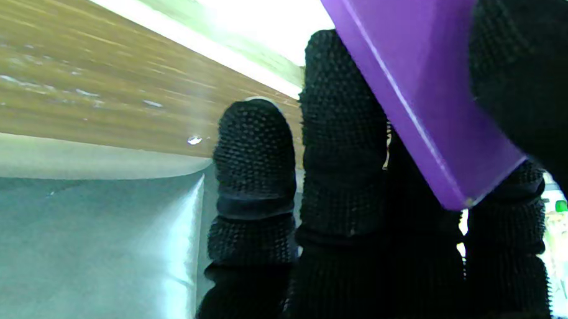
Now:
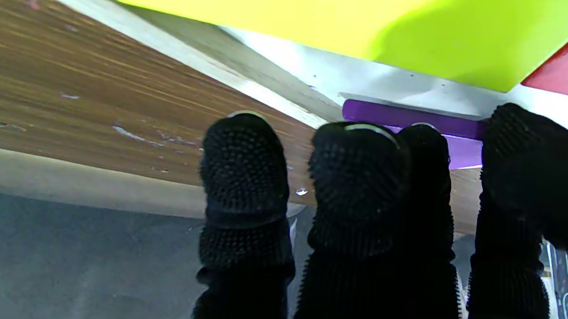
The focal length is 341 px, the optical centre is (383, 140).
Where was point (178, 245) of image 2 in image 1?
[37, 214]
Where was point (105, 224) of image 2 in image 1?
out of view
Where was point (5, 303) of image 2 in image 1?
out of view
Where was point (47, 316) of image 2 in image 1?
out of view
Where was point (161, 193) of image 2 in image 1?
out of view
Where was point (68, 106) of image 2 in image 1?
out of view
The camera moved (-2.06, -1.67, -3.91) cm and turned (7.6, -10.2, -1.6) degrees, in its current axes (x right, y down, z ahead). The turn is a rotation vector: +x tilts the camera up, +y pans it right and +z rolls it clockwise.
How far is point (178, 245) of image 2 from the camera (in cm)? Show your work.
Same point in image 1: (37, 214)
Lens distortion: too large to triangulate
Depth by eye: about 34.5 cm
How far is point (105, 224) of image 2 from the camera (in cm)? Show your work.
Same point in image 1: out of view, so can't triangulate
Depth by eye: about 31.3 cm
